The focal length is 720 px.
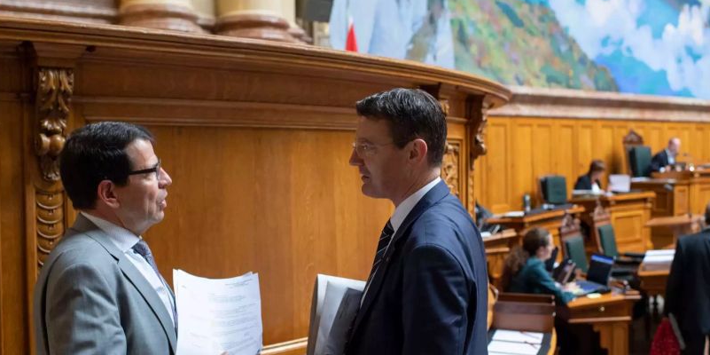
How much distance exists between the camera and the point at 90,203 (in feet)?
5.32

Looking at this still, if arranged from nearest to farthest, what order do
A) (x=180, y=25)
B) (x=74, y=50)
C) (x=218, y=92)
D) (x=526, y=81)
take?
(x=74, y=50) → (x=218, y=92) → (x=180, y=25) → (x=526, y=81)

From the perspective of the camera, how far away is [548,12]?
13.3 metres

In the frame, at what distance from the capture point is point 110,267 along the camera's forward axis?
4.99 ft

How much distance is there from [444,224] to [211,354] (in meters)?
0.62

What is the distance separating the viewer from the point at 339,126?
284cm

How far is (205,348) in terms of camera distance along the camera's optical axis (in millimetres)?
1631

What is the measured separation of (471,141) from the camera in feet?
12.1

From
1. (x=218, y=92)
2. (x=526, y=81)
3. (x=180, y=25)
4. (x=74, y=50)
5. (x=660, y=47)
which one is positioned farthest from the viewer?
(x=660, y=47)

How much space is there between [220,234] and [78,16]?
6.58 ft

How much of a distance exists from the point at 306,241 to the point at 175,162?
60cm

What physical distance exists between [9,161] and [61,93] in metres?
0.26

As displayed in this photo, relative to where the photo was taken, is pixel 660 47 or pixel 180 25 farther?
pixel 660 47

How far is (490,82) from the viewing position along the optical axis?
357 centimetres

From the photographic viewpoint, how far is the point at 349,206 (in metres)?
2.87

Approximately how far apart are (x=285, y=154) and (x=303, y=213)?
0.77 ft

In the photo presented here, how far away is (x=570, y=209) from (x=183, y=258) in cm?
850

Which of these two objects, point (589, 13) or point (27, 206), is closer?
point (27, 206)

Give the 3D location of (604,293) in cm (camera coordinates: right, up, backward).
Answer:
(206, -95, -589)

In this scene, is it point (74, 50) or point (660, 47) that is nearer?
point (74, 50)

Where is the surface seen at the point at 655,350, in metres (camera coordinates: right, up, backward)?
(2.30, -1.32, -5.47)

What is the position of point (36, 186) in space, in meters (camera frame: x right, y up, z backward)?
(-0.97, -0.03, -2.20)

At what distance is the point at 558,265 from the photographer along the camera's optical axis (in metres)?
6.37
